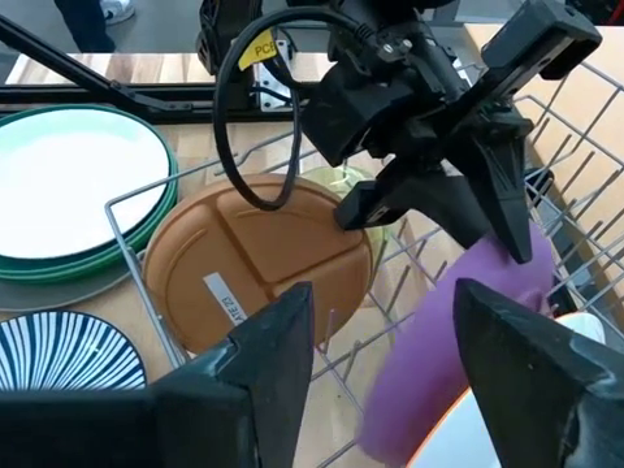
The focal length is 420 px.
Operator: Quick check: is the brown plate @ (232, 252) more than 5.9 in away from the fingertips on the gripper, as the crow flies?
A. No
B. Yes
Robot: B
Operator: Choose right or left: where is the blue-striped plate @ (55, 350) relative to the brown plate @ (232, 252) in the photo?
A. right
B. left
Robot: B
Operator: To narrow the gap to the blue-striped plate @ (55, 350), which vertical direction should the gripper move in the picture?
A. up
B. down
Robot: B
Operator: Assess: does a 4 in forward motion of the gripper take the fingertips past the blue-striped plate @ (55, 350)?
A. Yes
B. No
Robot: B
